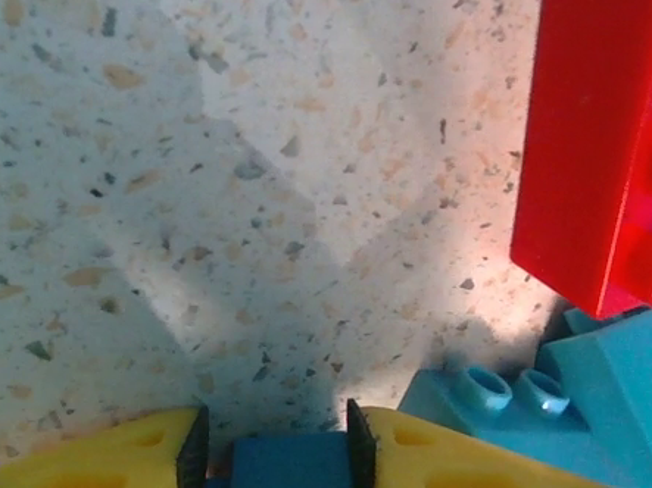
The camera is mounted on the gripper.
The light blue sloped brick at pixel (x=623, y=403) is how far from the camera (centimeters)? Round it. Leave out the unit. 10
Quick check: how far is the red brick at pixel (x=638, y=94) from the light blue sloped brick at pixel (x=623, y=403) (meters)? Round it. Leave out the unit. 0.06
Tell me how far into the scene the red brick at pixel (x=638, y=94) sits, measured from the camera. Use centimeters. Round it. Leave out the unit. 7
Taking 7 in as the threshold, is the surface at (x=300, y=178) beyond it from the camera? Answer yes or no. No
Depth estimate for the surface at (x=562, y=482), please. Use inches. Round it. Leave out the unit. 3
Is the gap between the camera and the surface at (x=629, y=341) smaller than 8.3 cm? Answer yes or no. No
